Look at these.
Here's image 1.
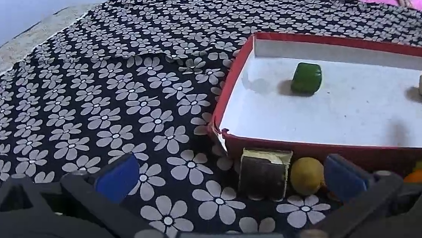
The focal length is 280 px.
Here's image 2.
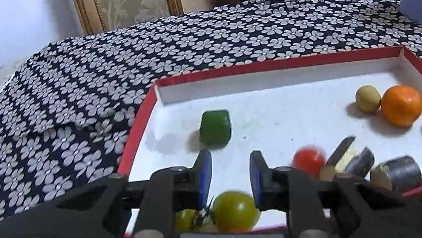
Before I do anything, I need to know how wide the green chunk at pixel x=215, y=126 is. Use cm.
Approximately 3.0 cm.
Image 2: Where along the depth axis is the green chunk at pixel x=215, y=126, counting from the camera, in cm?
Approximately 25.7 cm.
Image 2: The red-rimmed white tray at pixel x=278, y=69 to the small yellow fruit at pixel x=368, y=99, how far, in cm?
Approximately 10.7 cm.
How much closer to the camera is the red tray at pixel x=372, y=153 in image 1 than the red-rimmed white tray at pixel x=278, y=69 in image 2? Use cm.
12.8 cm.
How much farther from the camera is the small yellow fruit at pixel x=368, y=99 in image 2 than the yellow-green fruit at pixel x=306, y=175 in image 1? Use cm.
7.0 cm.
